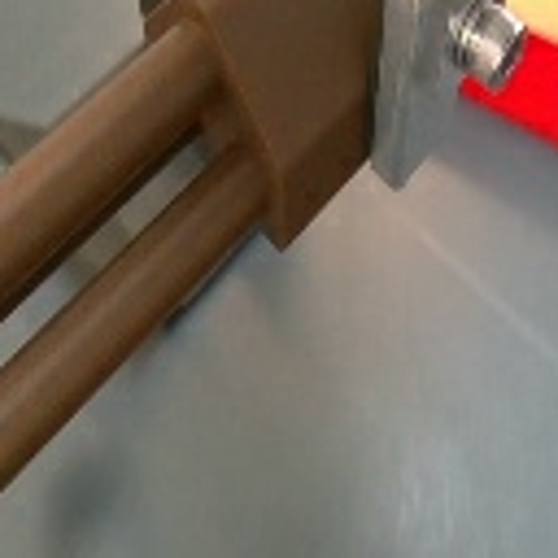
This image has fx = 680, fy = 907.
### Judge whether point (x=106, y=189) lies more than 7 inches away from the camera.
No

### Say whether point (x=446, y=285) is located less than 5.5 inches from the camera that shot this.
No

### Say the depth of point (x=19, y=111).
Roughly 15.0 inches

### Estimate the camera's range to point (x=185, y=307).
Roughly 12.7 inches

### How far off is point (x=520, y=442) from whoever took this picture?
Roughly 11.3 inches

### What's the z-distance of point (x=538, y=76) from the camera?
Roughly 12.8 inches

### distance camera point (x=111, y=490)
Roughly 11.5 inches

